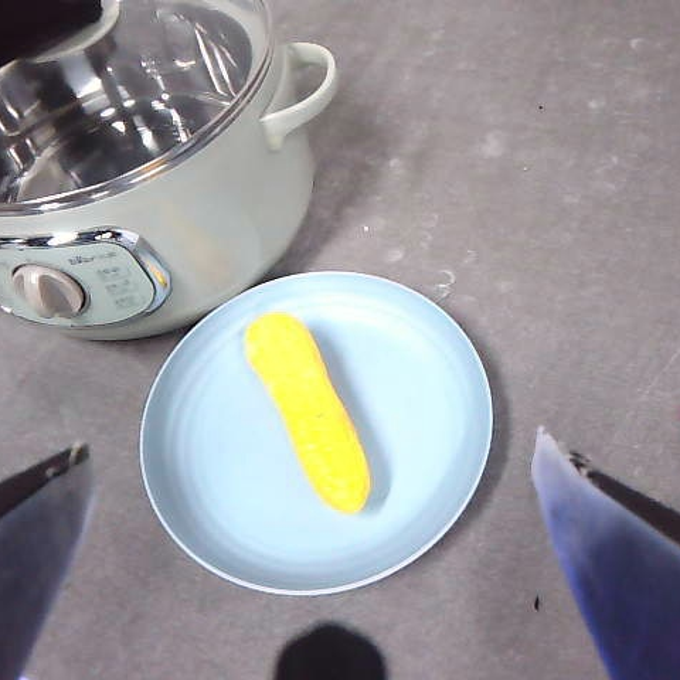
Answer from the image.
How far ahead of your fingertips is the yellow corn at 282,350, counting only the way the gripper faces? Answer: 226 mm
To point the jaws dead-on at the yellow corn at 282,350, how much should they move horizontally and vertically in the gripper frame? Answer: Left 21 mm, then down 68 mm
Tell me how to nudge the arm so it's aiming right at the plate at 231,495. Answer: Left 49 mm, then down 141 mm
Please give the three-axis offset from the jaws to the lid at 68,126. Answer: Left 189 mm, then up 46 mm, then forward 397 mm
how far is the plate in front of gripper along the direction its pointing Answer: 188 mm
